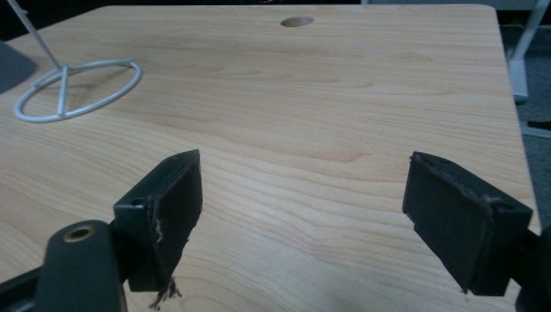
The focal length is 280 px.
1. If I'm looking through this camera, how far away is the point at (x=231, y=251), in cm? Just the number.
15.1
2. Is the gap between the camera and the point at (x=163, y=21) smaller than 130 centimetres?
yes
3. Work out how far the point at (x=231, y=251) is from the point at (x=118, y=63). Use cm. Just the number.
33.5
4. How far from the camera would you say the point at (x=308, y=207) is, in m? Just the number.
0.167
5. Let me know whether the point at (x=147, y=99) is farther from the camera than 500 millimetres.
no
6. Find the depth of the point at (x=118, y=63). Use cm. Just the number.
37.1
